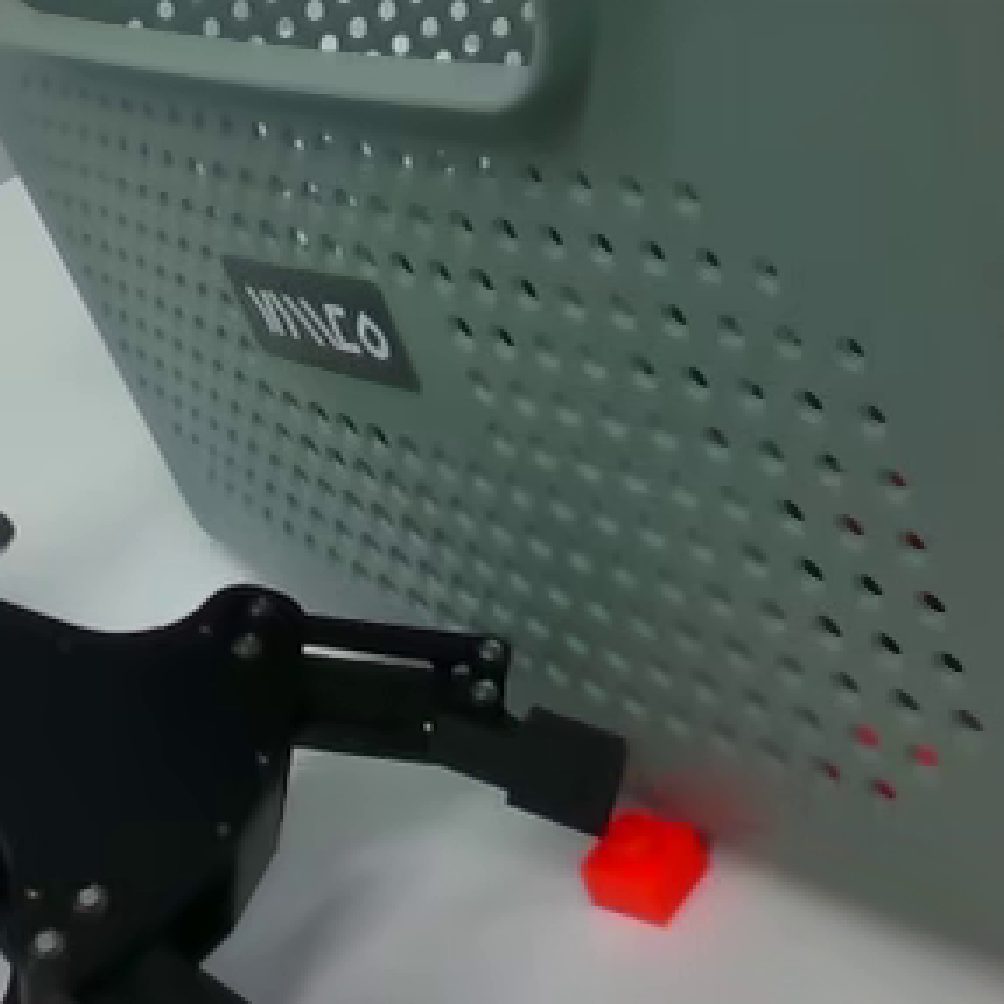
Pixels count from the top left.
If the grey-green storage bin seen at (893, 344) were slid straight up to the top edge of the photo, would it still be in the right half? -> yes
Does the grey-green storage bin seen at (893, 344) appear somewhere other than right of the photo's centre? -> no
